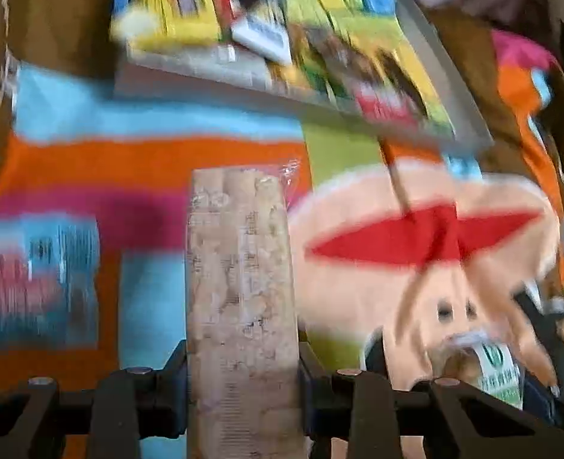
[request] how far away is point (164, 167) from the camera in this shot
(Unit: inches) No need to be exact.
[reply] 10 inches
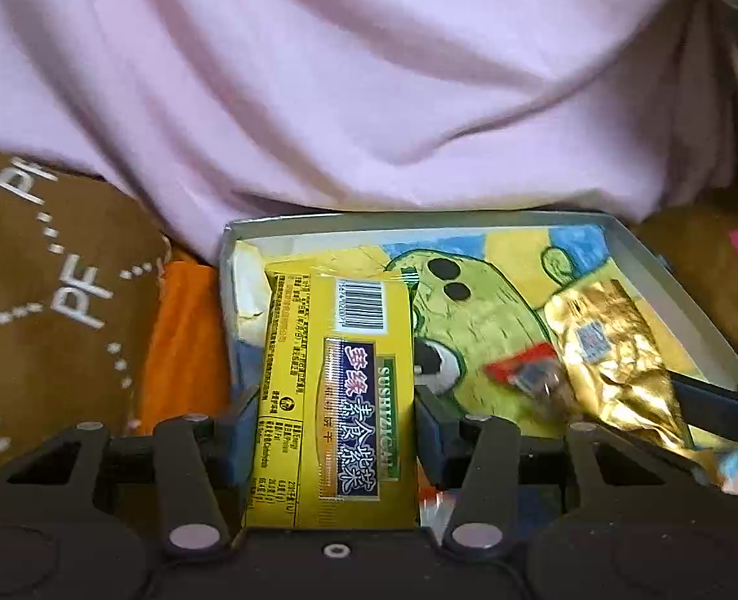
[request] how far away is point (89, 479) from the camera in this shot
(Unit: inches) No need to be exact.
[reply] 3 inches
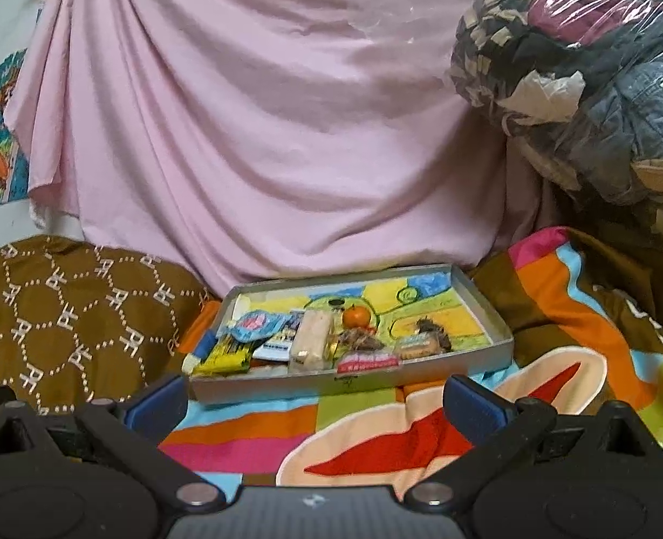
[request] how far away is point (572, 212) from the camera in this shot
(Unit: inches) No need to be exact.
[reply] 23 inches
